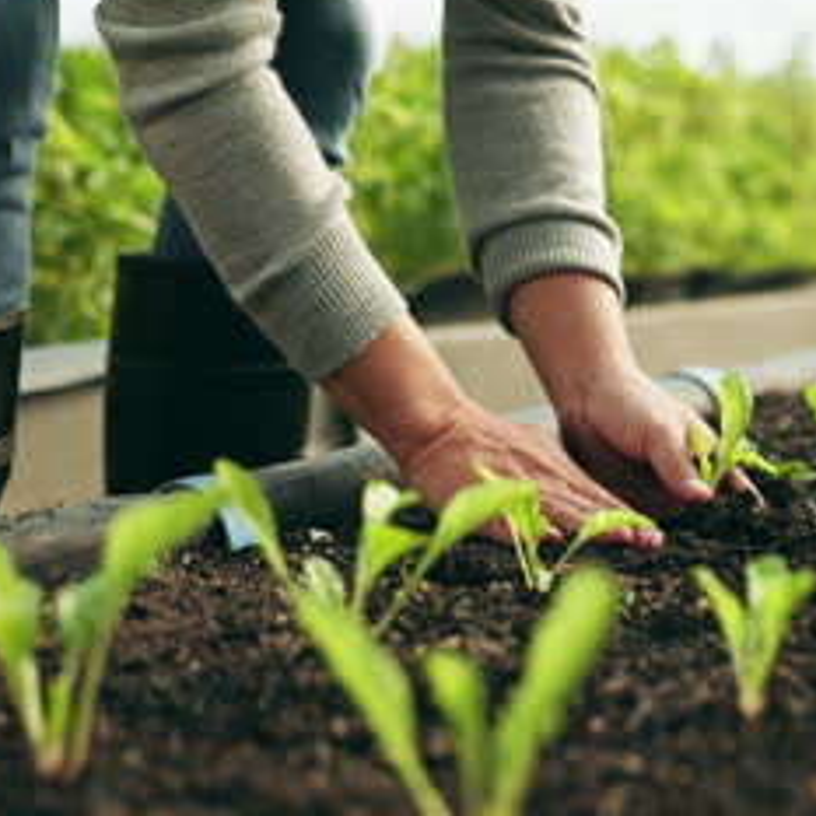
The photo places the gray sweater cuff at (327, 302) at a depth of 1.38 m.
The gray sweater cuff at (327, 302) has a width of 0.07 m.
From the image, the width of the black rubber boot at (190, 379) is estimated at 0.13 m.
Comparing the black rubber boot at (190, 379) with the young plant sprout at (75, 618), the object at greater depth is the black rubber boot.
